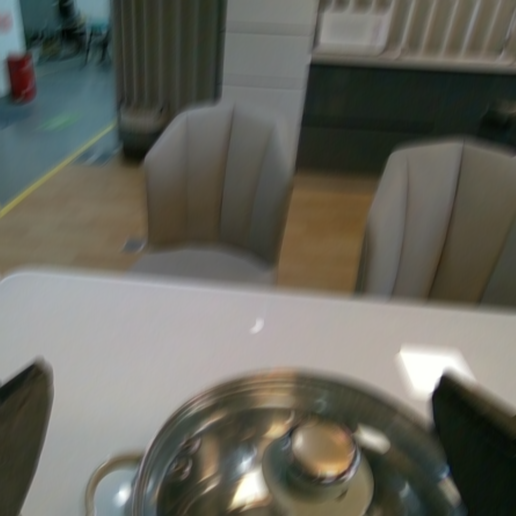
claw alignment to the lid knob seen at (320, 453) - 0.065 m right, 0.156 m down
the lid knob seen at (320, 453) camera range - 0.275 m
